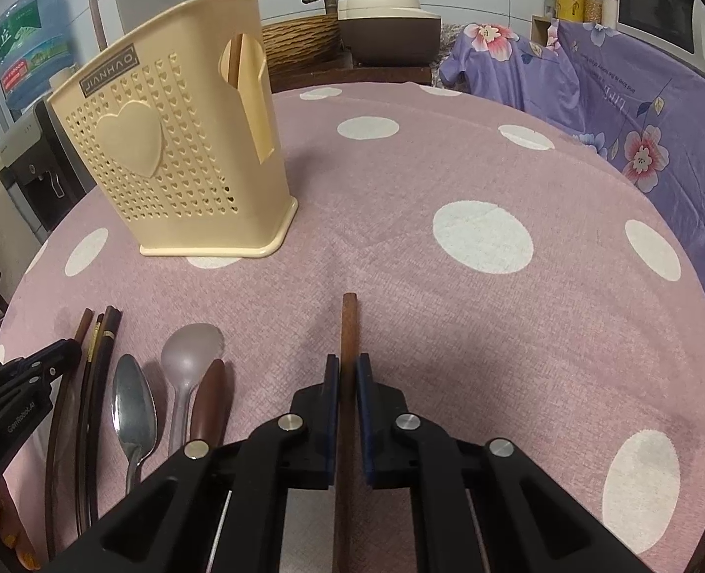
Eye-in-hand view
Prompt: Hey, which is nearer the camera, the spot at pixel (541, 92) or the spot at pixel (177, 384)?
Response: The spot at pixel (177, 384).

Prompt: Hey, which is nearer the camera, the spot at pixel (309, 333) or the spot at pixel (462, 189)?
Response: The spot at pixel (309, 333).

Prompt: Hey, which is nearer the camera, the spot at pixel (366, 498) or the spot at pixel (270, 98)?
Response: The spot at pixel (366, 498).

